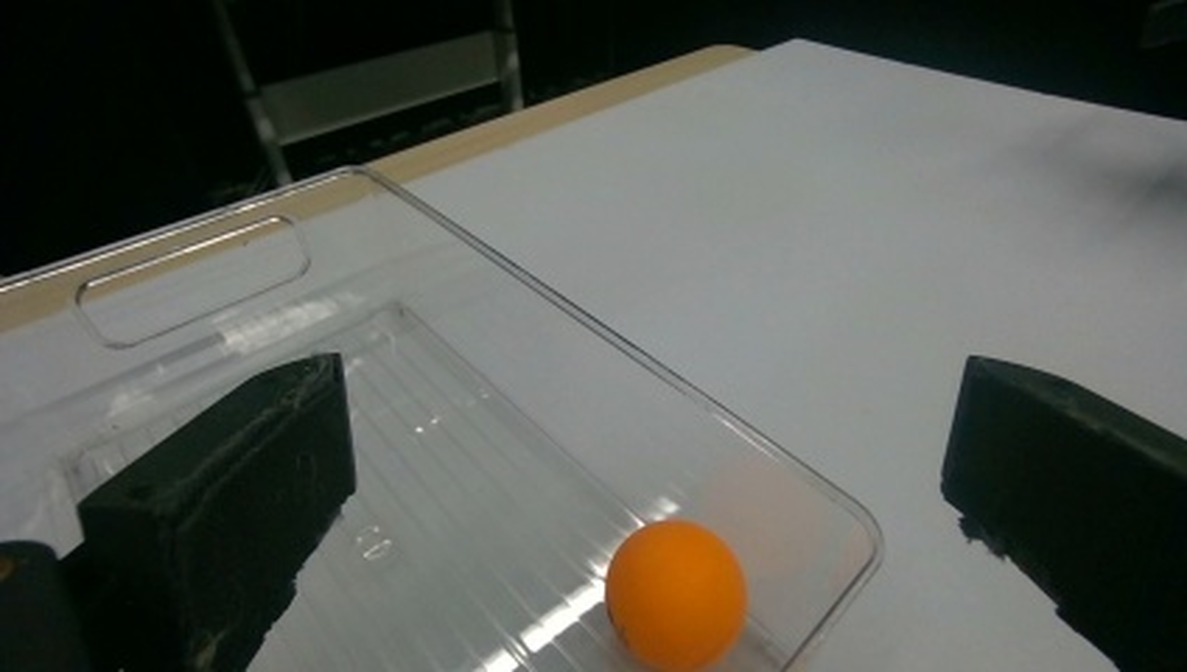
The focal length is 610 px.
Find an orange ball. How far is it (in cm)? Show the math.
Location: (676, 595)
Opposite edges: (606, 595), (746, 595)
Apparent span = 746 - 606 = 140 px
Real span ≈ 3.9 cm
Distance = focal length × real span / apparent span = 610 × 3.9 / 140 = 17.0 cm
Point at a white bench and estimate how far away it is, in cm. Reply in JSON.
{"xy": [869, 211], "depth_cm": 39.4}
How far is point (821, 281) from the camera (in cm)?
33.7
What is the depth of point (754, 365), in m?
0.287
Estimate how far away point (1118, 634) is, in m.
0.066
